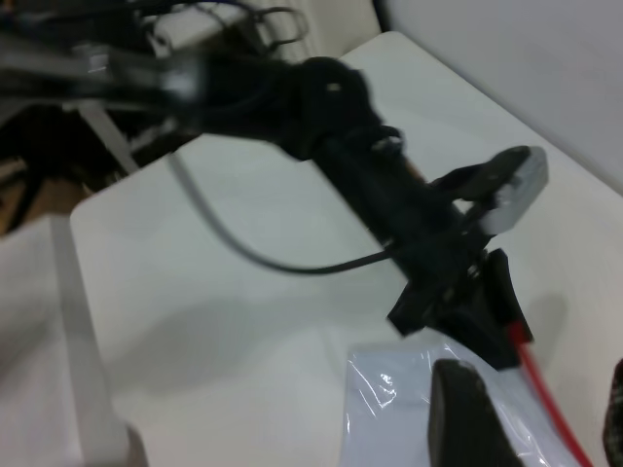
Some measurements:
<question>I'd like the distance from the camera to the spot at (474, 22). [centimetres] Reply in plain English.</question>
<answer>Roughly 70.6 centimetres from the viewpoint.</answer>
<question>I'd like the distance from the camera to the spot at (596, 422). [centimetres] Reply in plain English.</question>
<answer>Roughly 47.5 centimetres from the viewpoint.</answer>
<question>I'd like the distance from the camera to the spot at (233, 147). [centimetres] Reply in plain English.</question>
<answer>Roughly 84.7 centimetres from the viewpoint.</answer>
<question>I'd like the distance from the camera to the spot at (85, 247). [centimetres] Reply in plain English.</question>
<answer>Roughly 82.5 centimetres from the viewpoint.</answer>
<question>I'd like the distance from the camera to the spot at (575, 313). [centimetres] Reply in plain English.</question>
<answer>Roughly 53.3 centimetres from the viewpoint.</answer>
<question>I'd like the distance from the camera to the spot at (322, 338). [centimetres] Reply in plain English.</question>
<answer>Roughly 60.5 centimetres from the viewpoint.</answer>
